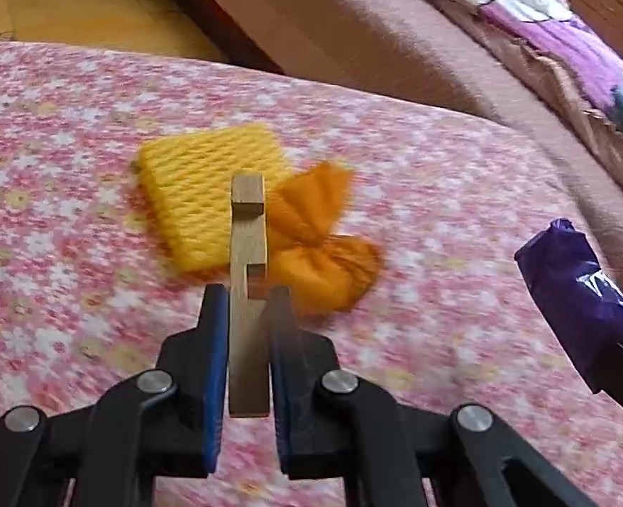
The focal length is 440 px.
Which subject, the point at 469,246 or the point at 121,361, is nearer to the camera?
the point at 121,361

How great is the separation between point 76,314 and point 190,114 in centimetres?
14.3

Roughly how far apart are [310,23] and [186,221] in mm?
917

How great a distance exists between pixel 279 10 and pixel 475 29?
0.499m

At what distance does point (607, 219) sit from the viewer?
635 mm

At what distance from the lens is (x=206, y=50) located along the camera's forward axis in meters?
1.272

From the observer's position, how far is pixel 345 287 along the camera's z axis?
18.9 centimetres

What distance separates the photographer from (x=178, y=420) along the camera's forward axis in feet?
0.250

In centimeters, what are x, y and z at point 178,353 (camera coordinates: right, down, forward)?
(-2.9, 2.3, 9.3)

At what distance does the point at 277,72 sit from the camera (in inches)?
43.06

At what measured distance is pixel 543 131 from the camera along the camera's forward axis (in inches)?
28.21

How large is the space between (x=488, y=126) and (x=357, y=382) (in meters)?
0.367

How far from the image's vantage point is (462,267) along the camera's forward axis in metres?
0.254

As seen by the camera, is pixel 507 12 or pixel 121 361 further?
pixel 507 12

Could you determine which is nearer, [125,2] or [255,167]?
[255,167]

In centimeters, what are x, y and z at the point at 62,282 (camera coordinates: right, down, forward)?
(-10.4, 1.6, 16.3)

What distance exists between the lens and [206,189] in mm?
197

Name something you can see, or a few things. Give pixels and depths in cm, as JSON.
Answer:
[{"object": "wooden stick", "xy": [247, 285], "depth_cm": 12.3}]
